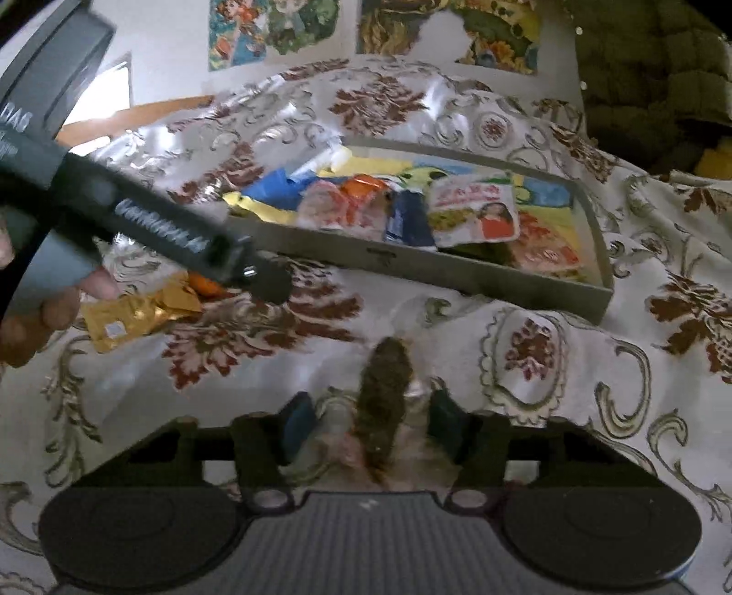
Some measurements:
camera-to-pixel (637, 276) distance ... 23.8 cm.
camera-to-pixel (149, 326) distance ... 21.0 cm.
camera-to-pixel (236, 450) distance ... 7.2 cm.
